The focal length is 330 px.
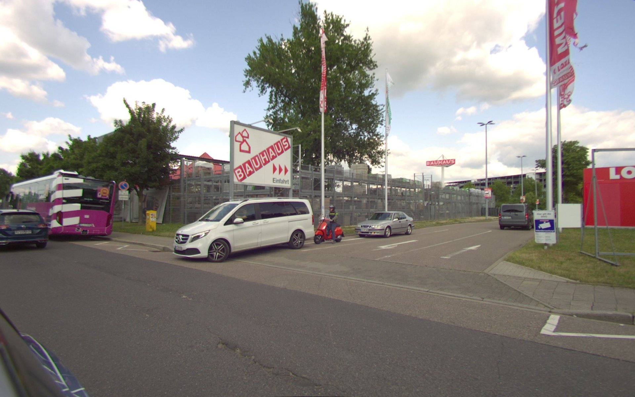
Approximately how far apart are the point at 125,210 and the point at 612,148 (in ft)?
122

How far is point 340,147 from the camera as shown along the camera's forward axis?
3211 cm

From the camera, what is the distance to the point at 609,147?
9.16 meters

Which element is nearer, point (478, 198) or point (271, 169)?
point (271, 169)

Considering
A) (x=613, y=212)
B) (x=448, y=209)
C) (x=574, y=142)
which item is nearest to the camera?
(x=613, y=212)

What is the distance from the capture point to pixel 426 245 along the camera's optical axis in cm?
1378

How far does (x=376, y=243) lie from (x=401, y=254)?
13.9ft

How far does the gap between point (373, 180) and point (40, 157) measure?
147 ft

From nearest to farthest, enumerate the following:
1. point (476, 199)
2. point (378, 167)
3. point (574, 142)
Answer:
point (574, 142) < point (378, 167) < point (476, 199)

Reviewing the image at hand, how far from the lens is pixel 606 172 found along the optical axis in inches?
771

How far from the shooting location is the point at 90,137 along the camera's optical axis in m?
33.9

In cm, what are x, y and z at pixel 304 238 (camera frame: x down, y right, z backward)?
(150, -33, -1244)

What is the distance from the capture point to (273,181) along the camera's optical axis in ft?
57.8

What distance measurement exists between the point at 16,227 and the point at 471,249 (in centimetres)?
1575

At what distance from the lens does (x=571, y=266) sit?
25.7 feet

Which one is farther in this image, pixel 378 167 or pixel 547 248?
pixel 378 167

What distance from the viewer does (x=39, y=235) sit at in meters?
11.5

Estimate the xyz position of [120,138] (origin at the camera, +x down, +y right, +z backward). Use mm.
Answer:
(-4349, -14640, -25133)

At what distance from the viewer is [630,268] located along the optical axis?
25.1 ft

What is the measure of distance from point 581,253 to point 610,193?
13.8 m

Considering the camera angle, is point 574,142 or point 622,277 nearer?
point 622,277

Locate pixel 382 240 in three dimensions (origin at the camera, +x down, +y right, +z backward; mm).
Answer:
(2086, 3510, -16565)

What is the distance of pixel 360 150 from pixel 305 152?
6061 mm
